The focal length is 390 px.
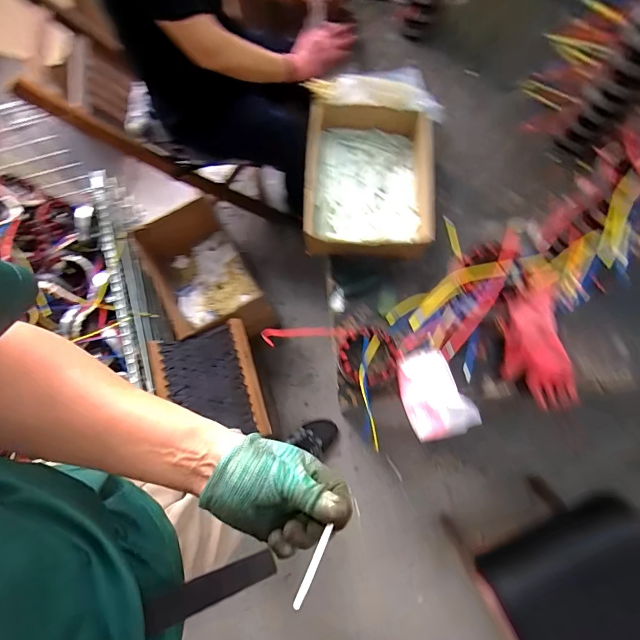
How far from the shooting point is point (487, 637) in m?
1.098

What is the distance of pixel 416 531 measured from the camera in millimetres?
1202

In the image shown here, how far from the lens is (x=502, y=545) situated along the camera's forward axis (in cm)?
95.4

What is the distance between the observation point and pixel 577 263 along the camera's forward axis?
720mm

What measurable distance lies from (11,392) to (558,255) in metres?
0.813

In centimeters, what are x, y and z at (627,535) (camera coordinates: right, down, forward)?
(68.1, 47.9, 87.6)

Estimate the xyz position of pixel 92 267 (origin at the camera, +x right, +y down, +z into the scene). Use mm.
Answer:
(-602, -139, 1047)

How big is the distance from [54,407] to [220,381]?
709 mm

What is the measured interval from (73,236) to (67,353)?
839 mm

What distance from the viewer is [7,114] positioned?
2.806 feet

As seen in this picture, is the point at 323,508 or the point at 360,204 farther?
the point at 360,204

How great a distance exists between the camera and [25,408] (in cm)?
32.2

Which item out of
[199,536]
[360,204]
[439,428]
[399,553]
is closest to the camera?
[199,536]

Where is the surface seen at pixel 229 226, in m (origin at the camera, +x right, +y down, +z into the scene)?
(-0.349, -0.361, 1.525)

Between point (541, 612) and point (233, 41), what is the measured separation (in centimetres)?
138.6

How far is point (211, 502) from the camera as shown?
1.151 feet

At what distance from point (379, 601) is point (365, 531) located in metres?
0.187

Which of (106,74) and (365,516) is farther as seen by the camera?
(365,516)

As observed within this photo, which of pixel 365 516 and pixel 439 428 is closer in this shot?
pixel 439 428

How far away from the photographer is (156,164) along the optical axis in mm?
1113

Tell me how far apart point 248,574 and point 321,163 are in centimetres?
75.6

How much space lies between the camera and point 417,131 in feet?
2.818

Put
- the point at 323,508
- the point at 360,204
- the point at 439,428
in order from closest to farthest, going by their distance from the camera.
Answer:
the point at 323,508
the point at 439,428
the point at 360,204
